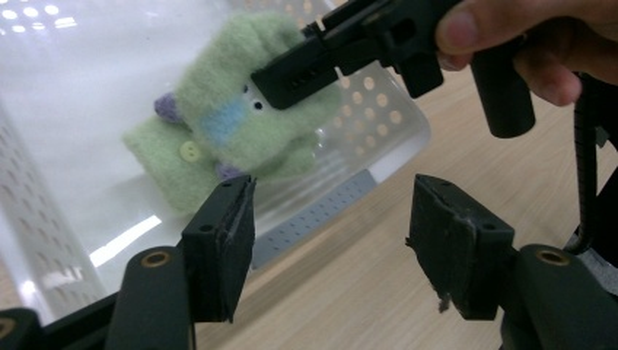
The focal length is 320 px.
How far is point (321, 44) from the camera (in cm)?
14.4
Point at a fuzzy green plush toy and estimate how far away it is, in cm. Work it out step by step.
Pixel: (214, 136)
Opposite edges: (185, 72), (298, 173)
Span in pixels = √((298 − 185)² + (173 − 72)²) = 152 px
True span ≈ 8.0 cm
Depth = focal length × true span / span in pixels = 320 × 8.0 / 152 = 16.8 cm
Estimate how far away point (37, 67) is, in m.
0.211
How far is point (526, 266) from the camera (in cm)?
6.3
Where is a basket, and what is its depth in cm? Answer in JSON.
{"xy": [96, 54], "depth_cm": 23.0}
